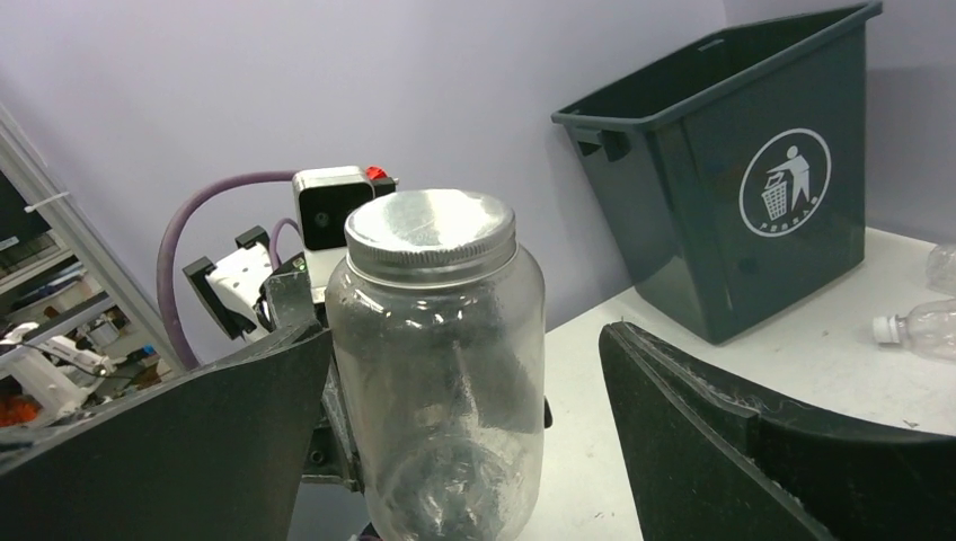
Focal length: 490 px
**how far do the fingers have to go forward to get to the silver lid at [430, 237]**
0.008 meters along the approach axis.

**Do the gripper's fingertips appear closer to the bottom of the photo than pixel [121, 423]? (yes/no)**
No.

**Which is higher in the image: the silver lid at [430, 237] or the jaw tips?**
In the image, the silver lid at [430, 237] appears higher than the jaw tips.

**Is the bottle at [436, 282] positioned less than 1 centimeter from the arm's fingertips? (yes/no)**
No.

